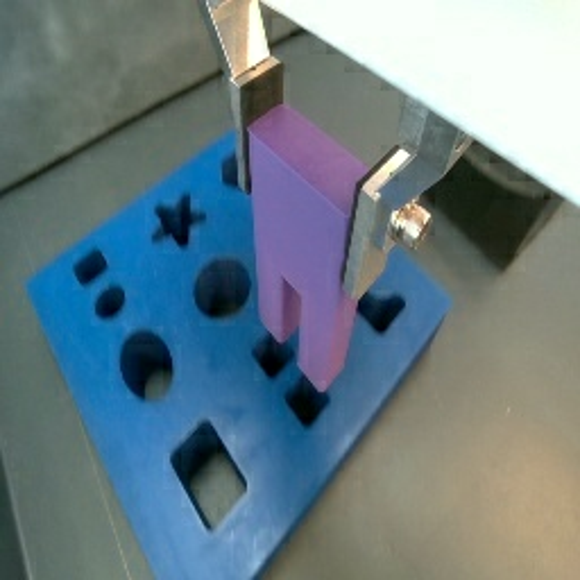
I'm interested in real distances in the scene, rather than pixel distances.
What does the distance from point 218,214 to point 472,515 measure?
0.824 feet

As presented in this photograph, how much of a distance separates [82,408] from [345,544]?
18.3 centimetres

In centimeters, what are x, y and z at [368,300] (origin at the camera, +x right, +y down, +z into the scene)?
(6.4, 0.4, 26.6)

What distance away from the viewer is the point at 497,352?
0.963ft

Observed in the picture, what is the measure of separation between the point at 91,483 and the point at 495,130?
0.938ft

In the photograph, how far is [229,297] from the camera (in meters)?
0.30

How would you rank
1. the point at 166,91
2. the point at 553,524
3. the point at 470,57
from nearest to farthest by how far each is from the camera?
1. the point at 470,57
2. the point at 553,524
3. the point at 166,91

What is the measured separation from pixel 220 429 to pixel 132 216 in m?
0.16

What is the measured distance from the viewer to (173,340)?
0.24m

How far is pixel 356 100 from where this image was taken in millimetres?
443

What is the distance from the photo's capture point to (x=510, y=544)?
0.23 m

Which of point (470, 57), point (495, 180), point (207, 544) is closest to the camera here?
point (470, 57)

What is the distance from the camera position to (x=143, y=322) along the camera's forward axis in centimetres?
25.0

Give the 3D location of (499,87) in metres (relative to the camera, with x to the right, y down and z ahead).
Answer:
(0.038, -0.027, 0.062)

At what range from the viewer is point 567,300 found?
31.5cm

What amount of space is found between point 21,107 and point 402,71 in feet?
1.45

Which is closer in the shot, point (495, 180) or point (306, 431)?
point (306, 431)

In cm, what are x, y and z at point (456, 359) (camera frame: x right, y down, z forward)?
(14.3, 4.1, 29.1)

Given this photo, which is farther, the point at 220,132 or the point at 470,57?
the point at 220,132

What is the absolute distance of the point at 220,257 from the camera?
0.28 meters

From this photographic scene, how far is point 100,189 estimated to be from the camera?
1.242 feet

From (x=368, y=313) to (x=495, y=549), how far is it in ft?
0.47

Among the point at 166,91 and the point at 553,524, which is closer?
the point at 553,524
